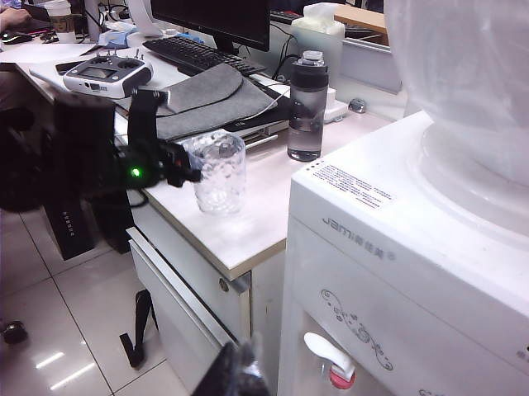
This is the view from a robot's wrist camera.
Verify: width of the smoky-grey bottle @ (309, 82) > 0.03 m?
yes

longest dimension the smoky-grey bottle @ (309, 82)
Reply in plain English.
Looks like 0.207 m.

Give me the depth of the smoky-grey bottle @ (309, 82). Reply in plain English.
0.676 m or so.

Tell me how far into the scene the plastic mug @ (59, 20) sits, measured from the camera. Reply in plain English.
Depth: 1.409 m.

